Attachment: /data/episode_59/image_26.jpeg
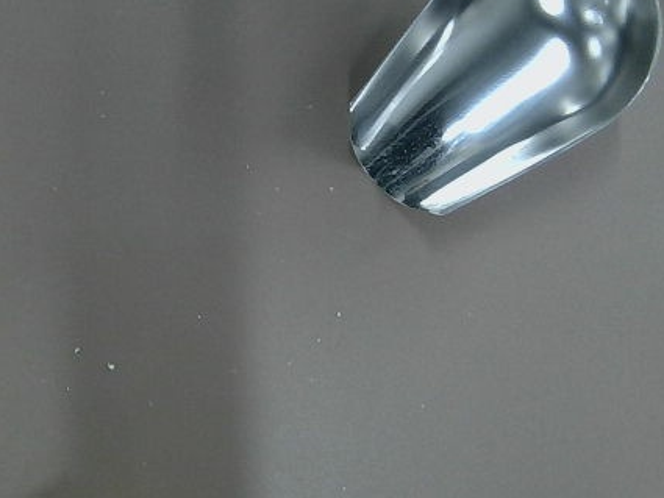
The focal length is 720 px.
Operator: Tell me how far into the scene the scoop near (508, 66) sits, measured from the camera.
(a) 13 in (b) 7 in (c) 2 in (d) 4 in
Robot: (a) 13 in
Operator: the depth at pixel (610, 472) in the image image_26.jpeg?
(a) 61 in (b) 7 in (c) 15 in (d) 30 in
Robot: (c) 15 in
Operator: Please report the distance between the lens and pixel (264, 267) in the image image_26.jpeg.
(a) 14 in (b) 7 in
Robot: (a) 14 in
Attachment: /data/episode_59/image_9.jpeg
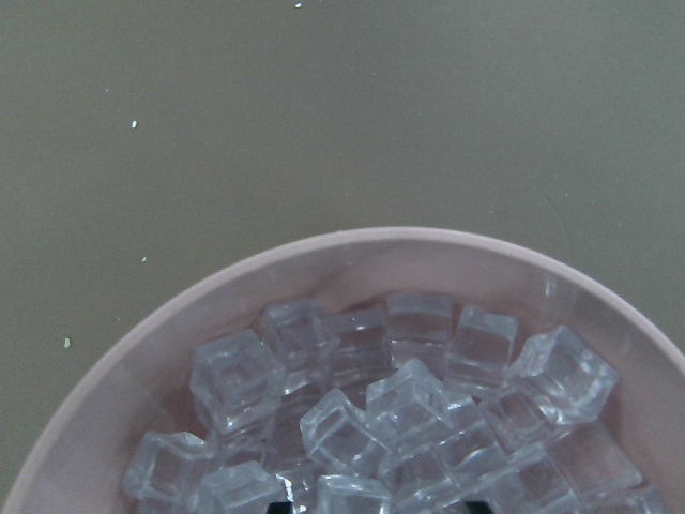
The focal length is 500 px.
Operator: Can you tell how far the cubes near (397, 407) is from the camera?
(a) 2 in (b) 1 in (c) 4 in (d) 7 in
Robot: (d) 7 in
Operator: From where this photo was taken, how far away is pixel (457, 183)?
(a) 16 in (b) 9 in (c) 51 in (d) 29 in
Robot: (b) 9 in
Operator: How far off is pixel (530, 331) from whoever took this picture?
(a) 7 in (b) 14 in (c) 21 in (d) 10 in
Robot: (a) 7 in
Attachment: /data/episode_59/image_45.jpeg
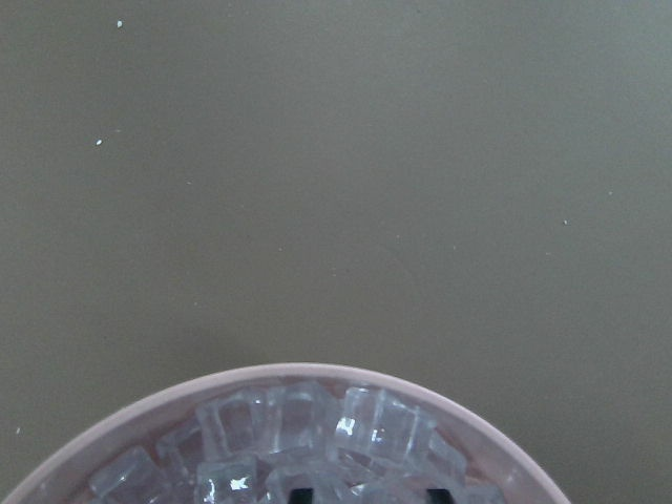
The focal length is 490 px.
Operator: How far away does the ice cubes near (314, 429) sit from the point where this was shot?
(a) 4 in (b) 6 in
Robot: (b) 6 in
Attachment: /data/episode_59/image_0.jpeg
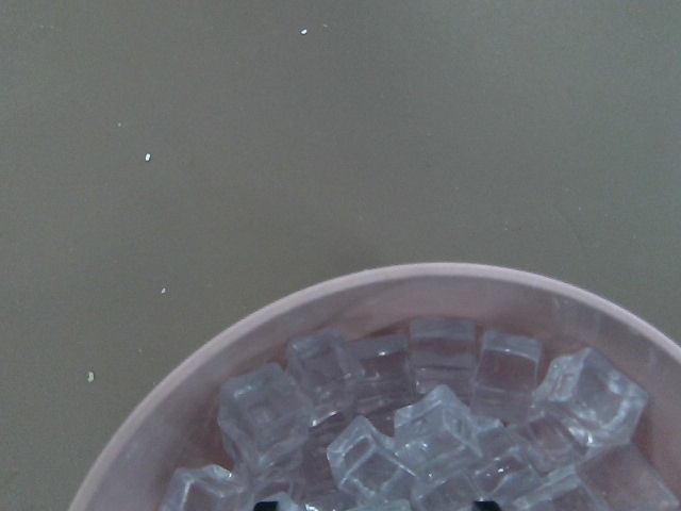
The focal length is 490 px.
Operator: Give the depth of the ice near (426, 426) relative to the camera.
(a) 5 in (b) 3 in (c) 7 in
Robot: (c) 7 in
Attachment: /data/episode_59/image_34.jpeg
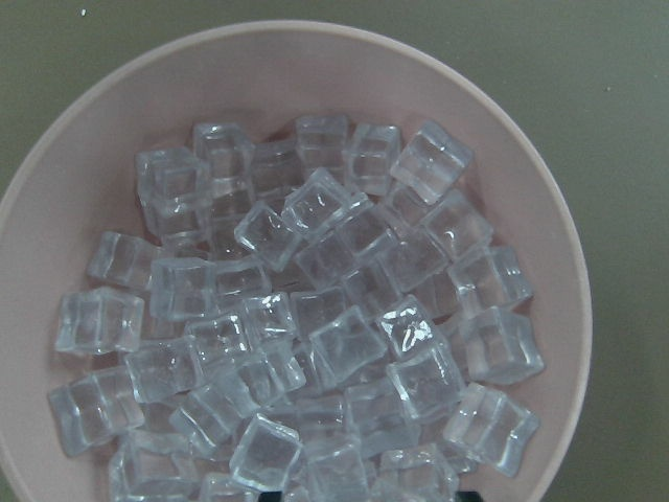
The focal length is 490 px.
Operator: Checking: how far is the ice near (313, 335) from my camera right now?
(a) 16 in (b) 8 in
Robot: (b) 8 in
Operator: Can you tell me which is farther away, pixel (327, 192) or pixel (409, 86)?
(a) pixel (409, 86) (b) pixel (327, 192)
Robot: (b) pixel (327, 192)
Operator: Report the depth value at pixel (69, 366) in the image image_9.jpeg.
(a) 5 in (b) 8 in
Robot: (b) 8 in
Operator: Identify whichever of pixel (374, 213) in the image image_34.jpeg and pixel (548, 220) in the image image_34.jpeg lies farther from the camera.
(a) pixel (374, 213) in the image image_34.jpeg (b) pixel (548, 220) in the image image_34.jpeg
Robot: (a) pixel (374, 213) in the image image_34.jpeg
